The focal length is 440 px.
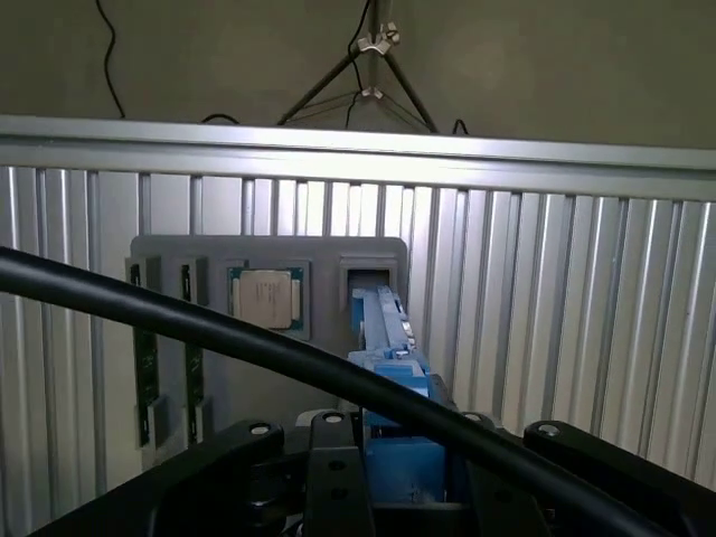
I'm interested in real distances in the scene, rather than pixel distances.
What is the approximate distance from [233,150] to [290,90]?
921mm

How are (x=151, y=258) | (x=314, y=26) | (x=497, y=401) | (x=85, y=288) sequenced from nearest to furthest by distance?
(x=85, y=288) < (x=151, y=258) < (x=497, y=401) < (x=314, y=26)

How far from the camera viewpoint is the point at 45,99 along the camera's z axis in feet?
3.811

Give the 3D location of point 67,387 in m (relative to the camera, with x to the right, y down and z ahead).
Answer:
(-0.232, 0.092, 0.349)

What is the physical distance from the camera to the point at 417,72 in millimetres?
1181

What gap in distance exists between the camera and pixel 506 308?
0.338 m

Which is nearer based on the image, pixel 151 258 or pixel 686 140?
pixel 151 258

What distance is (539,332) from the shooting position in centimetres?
33.9

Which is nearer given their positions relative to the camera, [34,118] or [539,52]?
[34,118]

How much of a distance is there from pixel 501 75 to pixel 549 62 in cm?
13.7

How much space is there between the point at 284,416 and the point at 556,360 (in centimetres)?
21.6

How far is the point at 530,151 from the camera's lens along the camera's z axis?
32.3 cm

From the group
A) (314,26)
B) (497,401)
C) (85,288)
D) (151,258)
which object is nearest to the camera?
(85,288)

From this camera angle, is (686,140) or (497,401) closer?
(497,401)

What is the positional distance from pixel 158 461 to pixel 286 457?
0.975 ft

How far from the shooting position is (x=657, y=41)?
1181 mm

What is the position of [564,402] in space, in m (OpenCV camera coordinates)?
(0.163, 0.102, 0.345)

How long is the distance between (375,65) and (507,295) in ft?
2.987

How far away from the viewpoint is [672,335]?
34.0cm

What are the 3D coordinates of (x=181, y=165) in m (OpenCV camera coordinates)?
(-0.131, -0.081, 0.327)

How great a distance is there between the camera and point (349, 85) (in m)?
1.089

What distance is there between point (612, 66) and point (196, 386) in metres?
1.348

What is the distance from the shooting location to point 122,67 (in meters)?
1.154
